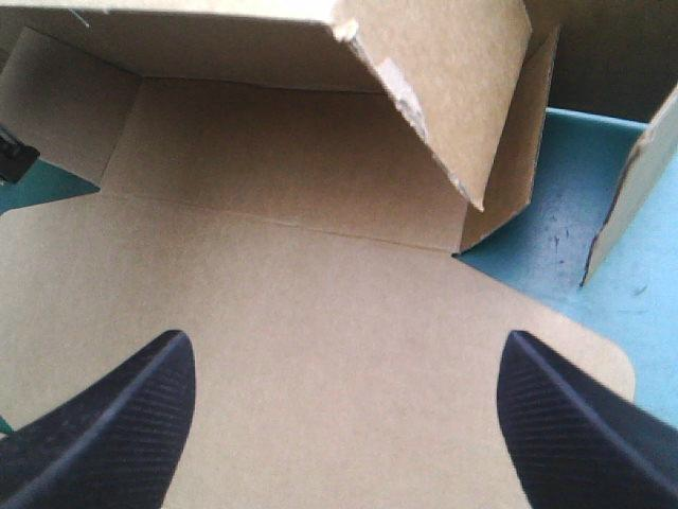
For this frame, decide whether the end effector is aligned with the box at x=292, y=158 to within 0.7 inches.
no

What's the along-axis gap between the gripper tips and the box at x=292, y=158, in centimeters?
That'd be 24.7 centimeters.

